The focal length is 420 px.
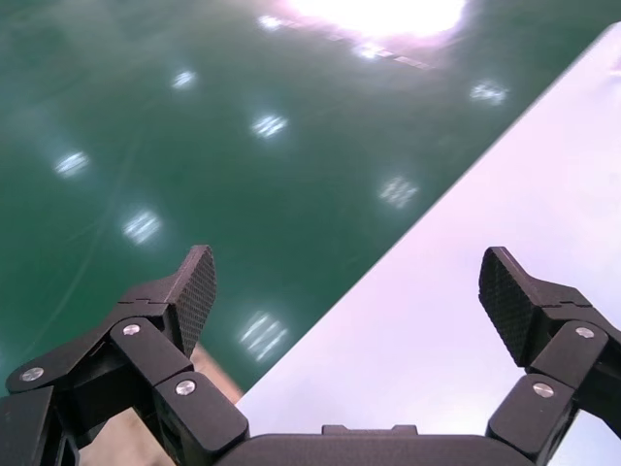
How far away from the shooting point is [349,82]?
2.660 feet

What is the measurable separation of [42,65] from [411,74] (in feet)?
2.620

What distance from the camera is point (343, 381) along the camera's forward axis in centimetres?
53.4

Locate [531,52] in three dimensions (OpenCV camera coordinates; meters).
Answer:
(0.426, -0.347, 0.799)

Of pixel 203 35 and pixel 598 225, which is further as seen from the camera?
pixel 203 35

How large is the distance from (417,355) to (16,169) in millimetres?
772

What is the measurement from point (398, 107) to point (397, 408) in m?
0.513

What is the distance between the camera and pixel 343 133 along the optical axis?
2.444 ft

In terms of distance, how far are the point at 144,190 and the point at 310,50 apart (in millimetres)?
438

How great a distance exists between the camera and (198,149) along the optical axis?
762mm

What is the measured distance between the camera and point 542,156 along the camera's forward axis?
0.672 meters

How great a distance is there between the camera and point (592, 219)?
60.7cm

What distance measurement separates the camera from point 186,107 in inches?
32.38

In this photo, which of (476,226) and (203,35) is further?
(203,35)

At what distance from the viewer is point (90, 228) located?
0.699 meters

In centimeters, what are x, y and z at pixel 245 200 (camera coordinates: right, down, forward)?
(-10.5, -5.3, 69.4)

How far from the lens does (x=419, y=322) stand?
0.560 meters

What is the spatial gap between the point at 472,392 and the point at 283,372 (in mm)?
237

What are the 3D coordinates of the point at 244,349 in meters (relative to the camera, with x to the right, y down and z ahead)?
(-0.089, 0.158, 0.571)

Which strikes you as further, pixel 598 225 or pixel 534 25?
pixel 534 25

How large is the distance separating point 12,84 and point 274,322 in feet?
2.651
